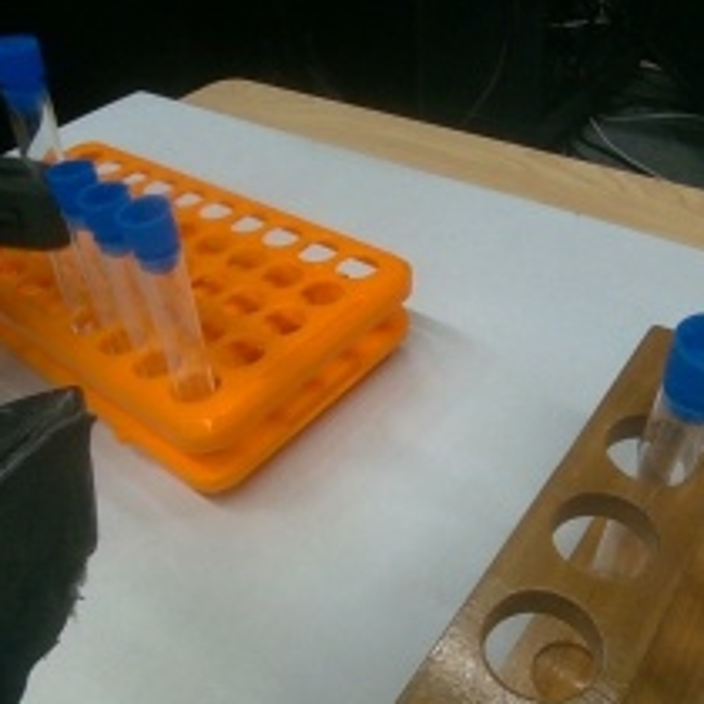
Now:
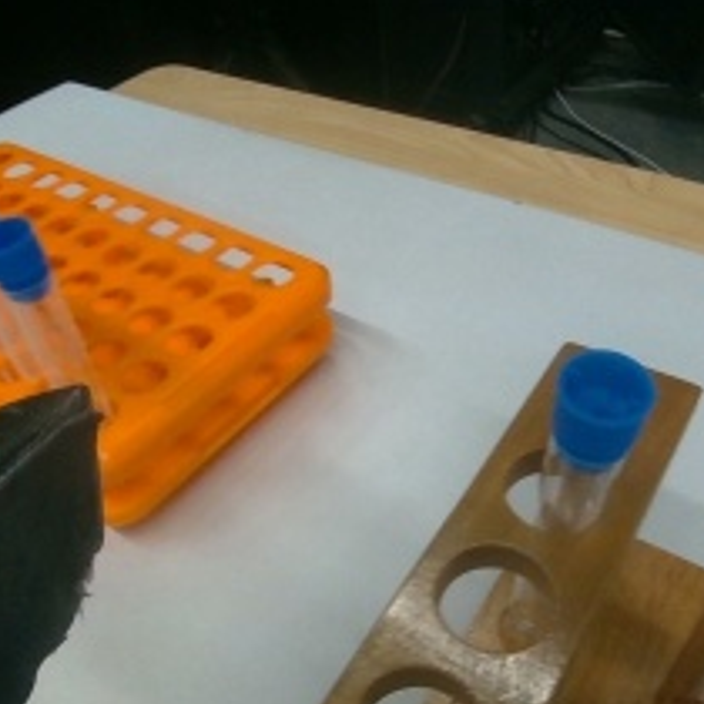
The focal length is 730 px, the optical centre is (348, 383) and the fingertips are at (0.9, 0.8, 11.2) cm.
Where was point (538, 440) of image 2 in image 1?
[635, 406]
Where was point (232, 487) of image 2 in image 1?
[316, 462]
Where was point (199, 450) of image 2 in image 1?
[288, 426]
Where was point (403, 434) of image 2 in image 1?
[476, 421]
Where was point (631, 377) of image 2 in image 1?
out of view
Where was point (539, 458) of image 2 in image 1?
[640, 422]
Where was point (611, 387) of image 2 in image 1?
out of view
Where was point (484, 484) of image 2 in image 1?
[586, 442]
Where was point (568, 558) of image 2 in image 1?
[667, 506]
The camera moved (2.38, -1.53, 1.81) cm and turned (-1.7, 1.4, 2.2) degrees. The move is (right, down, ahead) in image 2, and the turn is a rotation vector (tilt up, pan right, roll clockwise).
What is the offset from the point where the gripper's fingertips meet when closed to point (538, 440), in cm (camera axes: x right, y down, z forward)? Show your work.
Match in image 1: (635, 406)
Lens distortion: small
Corrected for the turn = (635, 406) rotated by (1.7, -1.4, -2.2) degrees = (615, 374)
Disparity in x = 615 - 538 = 77 px
Pixels from centre = 615 - 348 = 267 px
Depth = (focal length * move right - pixels from centre * move ahead) / disparity = (730 * 2.38 - 267 * 1.81) / 77 = (1737.4 - 483.27) / 77 = 1254.13 / 77 = 16.3 cm
Right of the camera = (x - centre x) * depth / focal length = (538 - 348) * 16.3 / 730 = 4.2 cm
Down from the camera = (y - centre y) * depth / focal length = (440 - 383) * 16.3 / 730 = 1.3 cm
Offset = (right, down, depth) - fingertips = (4.2, 1.3, 16.3) - (0.9, 0.8, 11.2) = (3.3, 0.5, 5.1) cm
Between the fingers? no
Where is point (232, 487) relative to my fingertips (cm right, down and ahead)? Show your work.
Match in image 1: (316, 462)
Lens distortion: small
Corrected for the turn = (316, 462) rotated by (1.7, -1.4, -2.2) degrees = (301, 442)
Disparity in x = 301 - 232 = 69 px
Pixels from centre = 301 - 348 = -47 px
Depth = (focal length * move right - pixels from centre * move ahead) / disparity = (730 * 2.38 - (-47) * 1.81) / 69 = (1737.4 - (-85.07)) / 69 = 1822.47 / 69 = 26.4 cm
Right of the camera = (x - centre x) * depth / focal length = (232 - 348) * 26.4 / 730 = -4.2 cm
Down from the camera = (y - centre y) * depth / focal length = (487 - 383) * 26.4 / 730 = 3.8 cm
Offset = (right, down, depth) - fingertips = (-4.2, 3.8, 26.4) - (0.9, 0.8, 11.2) = (-5.1, 3.0, 15.2) cm
Between the fingers? no
